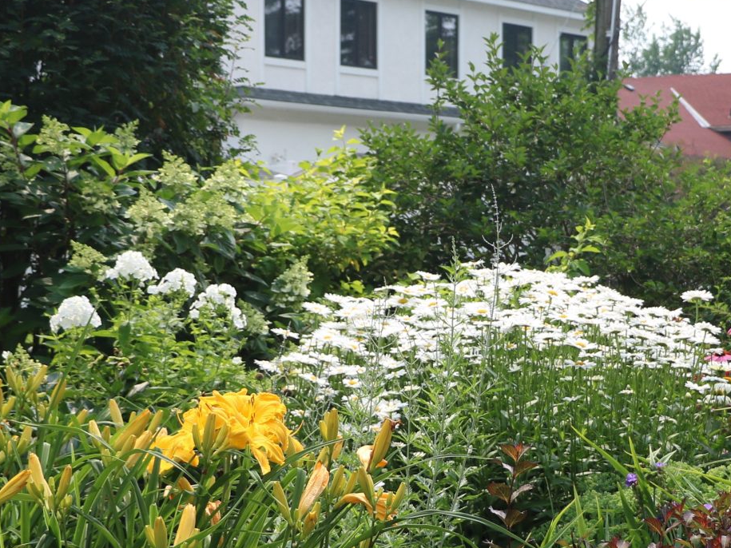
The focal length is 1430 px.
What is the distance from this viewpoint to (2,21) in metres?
9.12

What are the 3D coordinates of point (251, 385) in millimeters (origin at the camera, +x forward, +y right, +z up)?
(6141, -484, -480)

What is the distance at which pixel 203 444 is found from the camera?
3.00 metres

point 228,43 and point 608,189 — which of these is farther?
point 228,43

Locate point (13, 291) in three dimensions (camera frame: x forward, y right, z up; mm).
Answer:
(8811, -2116, -119)

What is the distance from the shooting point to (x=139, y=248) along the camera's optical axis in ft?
25.2

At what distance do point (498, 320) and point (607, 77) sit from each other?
6177 millimetres

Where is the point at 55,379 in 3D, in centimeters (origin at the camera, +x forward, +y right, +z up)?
(622, -132, -46)

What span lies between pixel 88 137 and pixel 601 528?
15.3 feet

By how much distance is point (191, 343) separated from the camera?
6.78m

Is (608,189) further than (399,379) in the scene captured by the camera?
Yes

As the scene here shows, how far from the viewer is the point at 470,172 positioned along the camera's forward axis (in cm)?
1085

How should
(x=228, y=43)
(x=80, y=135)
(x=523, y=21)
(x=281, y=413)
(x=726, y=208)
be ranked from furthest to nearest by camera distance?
(x=523, y=21) → (x=228, y=43) → (x=726, y=208) → (x=80, y=135) → (x=281, y=413)

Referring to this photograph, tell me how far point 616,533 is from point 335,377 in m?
2.18

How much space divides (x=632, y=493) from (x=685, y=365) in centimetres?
163

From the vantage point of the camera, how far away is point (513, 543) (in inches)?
178

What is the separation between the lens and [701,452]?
5.53 m

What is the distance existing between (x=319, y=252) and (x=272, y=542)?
633 centimetres

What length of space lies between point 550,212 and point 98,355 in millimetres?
5419

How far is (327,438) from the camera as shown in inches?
140

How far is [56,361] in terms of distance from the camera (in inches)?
245

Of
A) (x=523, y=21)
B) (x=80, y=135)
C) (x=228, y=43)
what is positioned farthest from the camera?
(x=523, y=21)
